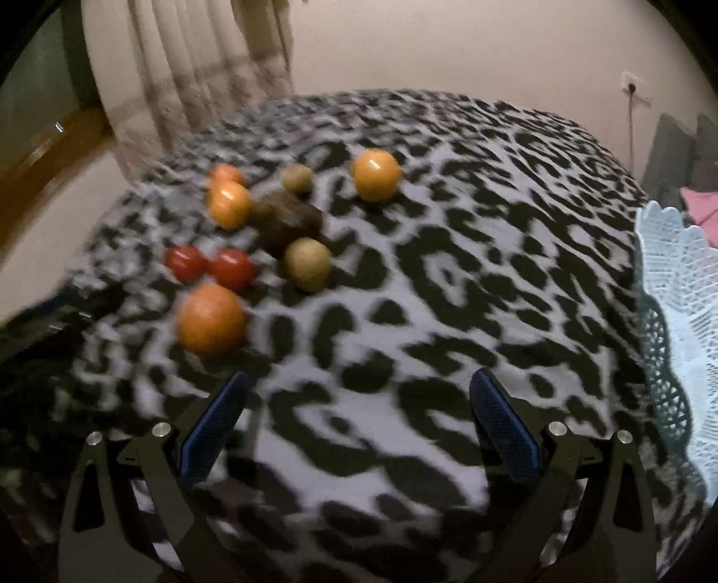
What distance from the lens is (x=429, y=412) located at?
0.364 feet

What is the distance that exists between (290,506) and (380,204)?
0.647ft

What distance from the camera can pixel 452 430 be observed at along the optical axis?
10.4cm

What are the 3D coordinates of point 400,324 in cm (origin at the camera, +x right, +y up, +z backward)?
(2.2, -1.5, -13.8)

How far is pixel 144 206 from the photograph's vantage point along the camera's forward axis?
261 mm

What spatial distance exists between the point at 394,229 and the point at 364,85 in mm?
1133

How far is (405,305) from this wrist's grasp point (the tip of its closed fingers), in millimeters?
43

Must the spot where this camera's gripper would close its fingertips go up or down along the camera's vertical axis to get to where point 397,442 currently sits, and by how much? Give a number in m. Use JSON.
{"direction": "down", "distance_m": 0.027}

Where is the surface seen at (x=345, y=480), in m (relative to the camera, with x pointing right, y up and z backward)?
(-0.004, -0.078, -0.096)

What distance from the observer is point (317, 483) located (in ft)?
0.313

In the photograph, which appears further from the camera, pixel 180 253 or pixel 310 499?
pixel 180 253

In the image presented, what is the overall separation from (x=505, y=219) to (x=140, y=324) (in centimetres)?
28.1

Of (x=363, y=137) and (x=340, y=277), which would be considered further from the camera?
(x=363, y=137)

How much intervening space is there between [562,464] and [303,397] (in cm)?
11.0

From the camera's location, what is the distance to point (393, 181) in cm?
18.4

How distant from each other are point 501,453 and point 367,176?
0.593 feet

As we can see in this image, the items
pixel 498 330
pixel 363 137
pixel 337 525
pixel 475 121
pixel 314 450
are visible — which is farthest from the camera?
pixel 475 121

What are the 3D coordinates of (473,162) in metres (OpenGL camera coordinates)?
(0.110, 0.124, -0.221)

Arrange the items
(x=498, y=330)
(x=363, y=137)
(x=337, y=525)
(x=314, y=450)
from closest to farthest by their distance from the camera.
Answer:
1. (x=337, y=525)
2. (x=314, y=450)
3. (x=498, y=330)
4. (x=363, y=137)

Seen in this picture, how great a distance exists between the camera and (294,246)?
152mm

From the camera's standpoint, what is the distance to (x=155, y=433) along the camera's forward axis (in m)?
0.058

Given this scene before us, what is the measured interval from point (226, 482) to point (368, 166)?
0.210 metres

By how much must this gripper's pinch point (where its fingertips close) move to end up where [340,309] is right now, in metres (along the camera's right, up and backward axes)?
(-0.010, 0.028, -0.020)

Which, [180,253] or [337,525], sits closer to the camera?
[337,525]

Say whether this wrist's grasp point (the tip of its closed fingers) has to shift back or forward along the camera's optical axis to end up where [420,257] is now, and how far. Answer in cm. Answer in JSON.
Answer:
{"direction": "forward", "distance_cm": 3.4}

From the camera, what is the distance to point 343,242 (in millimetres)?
181

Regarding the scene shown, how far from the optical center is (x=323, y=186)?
226 mm
